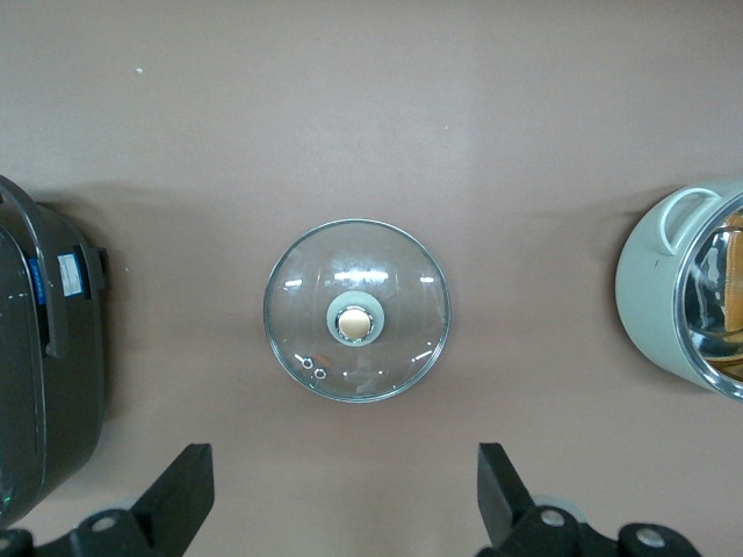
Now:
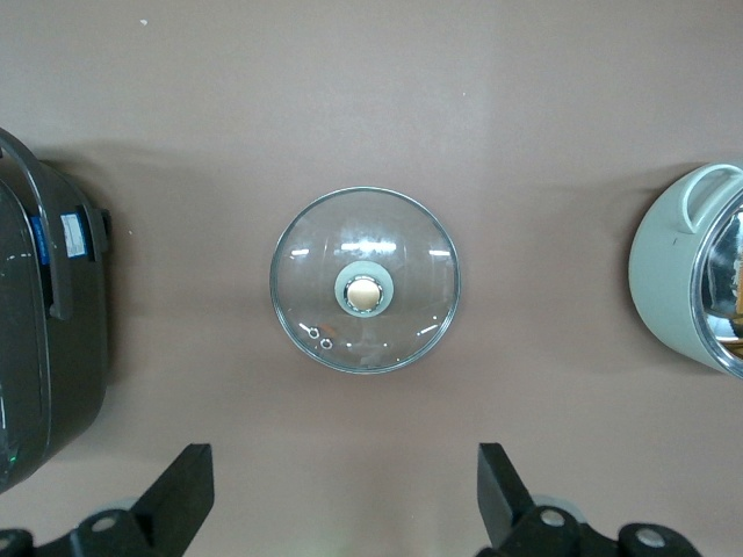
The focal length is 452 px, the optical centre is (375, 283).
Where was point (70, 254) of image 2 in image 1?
[66, 293]
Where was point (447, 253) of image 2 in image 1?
[436, 280]
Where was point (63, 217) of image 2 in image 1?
[60, 257]
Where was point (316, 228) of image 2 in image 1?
[307, 259]
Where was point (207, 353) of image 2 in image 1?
[203, 386]
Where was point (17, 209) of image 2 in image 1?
[16, 251]
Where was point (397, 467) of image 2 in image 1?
[395, 496]
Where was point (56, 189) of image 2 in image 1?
[53, 231]
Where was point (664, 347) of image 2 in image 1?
[656, 366]
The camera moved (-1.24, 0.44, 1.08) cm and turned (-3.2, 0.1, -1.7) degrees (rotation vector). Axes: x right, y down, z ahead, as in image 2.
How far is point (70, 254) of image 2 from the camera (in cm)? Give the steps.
Same point in image 1: (66, 293)
Lens distortion: small
Corrected for the turn = (66, 293) rotated by (3.2, -0.1, 1.7) degrees = (65, 259)
Parallax in x = 65 − 70 = -5 px, too small to triangulate
Depth by eye ≈ 45.9 cm
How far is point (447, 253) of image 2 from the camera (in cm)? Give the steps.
Same point in image 1: (436, 280)
Lens distortion: small
Corrected for the turn = (436, 280) rotated by (3.2, -0.1, 1.7) degrees = (436, 257)
Parallax in x = 436 − 447 = -11 px
Pixels from centre = 436 − 375 = 61 px
Depth = (focal length × move right − pixels from centre × move ahead) / parallax = (452 × (-1.24) − 61 × 1.08) / (-11) = (-560.48 − 65.88) / (-11) = -626.36 / (-11) = 56.9 cm
